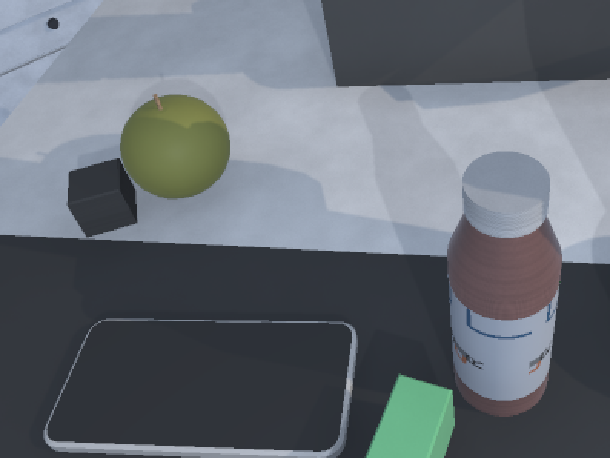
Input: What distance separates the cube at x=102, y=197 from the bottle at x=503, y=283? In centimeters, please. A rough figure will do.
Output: about 26 cm
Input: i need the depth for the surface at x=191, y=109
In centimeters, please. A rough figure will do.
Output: about 41 cm
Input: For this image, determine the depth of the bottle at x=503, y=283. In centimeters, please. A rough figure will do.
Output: about 24 cm
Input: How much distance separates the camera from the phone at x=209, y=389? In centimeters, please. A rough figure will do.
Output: about 34 cm
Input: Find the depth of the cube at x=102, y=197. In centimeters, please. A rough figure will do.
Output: about 42 cm
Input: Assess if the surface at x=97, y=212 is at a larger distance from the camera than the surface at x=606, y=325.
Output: yes
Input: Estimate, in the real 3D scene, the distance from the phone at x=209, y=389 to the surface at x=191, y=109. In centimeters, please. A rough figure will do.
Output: about 16 cm
